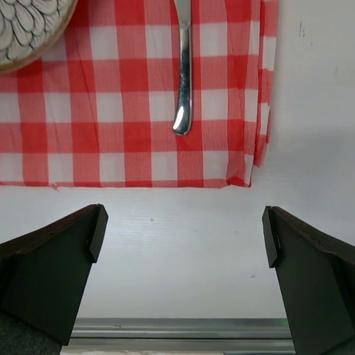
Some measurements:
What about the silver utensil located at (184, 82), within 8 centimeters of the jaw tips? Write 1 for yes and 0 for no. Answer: 0
